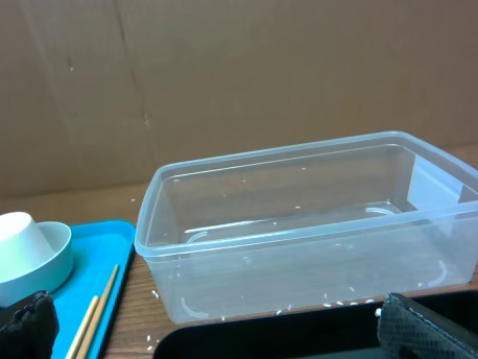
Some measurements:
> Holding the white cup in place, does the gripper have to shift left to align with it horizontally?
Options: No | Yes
Yes
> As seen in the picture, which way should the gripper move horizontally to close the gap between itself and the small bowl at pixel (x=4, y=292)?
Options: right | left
left
